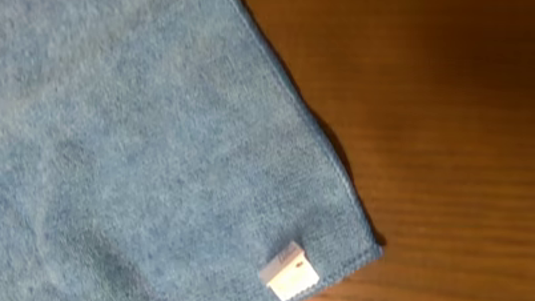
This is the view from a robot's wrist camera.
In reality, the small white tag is 2.3 centimetres wide.
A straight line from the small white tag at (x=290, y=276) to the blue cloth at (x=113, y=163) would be 9.9 centimetres long.
